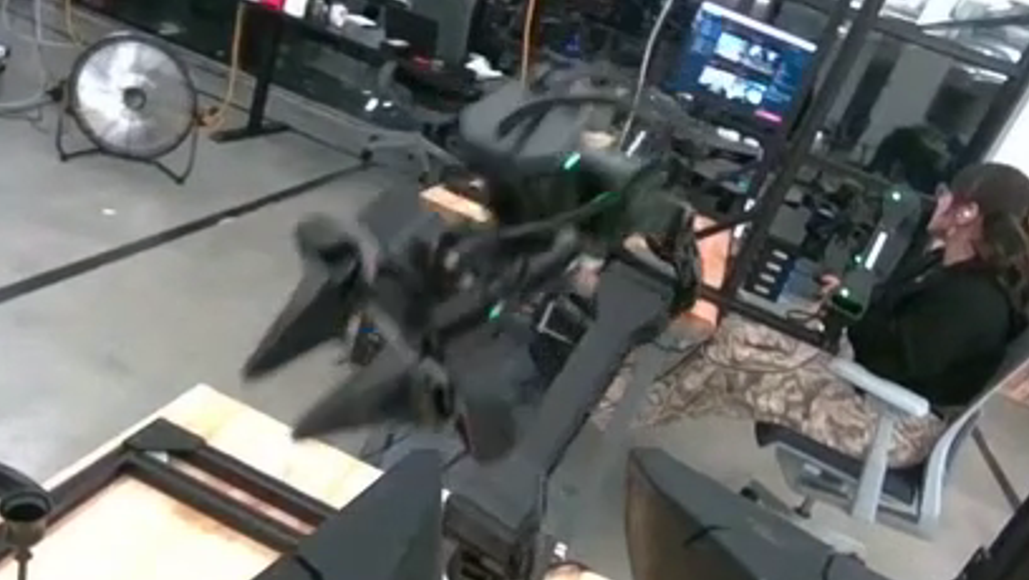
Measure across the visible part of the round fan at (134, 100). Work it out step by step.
Real size ≈ 57.5 cm
Endpoints: (123, 156), (147, 35)
Size in the image = √((147 - 123)² + (156 - 35)²) = 123 px
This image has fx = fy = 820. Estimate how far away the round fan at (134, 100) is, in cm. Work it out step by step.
Depth = focal length · real size / size in the image = 820 · 57.5 / 123 = 383.3 cm
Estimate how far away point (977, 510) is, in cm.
348.3
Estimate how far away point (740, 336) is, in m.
2.295
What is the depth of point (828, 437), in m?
2.271
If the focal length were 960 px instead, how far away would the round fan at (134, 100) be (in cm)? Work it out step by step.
Depth = focal length · real size / size in the image = 960 · 57.5 / 123 = 448.8 cm
